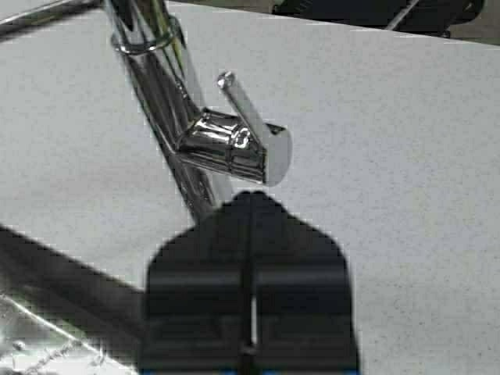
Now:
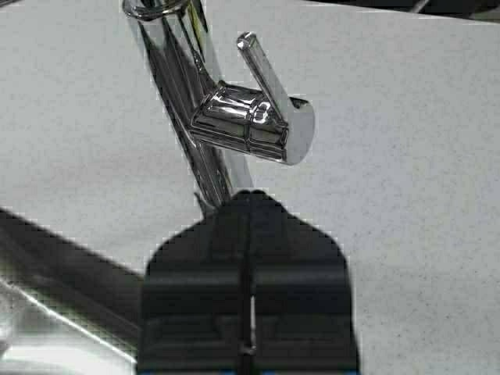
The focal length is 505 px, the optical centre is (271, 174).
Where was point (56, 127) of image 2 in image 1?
[45, 141]
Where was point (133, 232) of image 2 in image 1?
[121, 244]
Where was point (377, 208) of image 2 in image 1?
[355, 220]
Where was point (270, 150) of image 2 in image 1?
[251, 172]
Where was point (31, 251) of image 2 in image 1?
[21, 262]
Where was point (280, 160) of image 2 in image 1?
[260, 182]
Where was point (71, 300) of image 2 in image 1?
[60, 309]
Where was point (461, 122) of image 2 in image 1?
[435, 137]
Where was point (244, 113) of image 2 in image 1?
[226, 138]
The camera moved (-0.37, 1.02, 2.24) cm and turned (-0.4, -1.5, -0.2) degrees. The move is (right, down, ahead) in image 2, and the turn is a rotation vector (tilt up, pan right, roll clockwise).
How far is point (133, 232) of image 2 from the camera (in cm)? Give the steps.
Match in image 1: (121, 244)
Lens distortion: small
Corrected for the turn = (121, 244) rotated by (0.4, 1.5, 0.2) degrees = (135, 239)
Disparity in y = 239 - 232 = 7 px, too small to triangulate
Estimated depth ~ 49.9 cm
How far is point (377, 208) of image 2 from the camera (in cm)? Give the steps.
Match in image 1: (355, 220)
Lens distortion: small
Corrected for the turn = (355, 220) rotated by (0.4, 1.5, 0.2) degrees = (368, 217)
Disparity in x = 368 - 377 = -9 px, too small to triangulate
Estimated depth ~ 46.8 cm
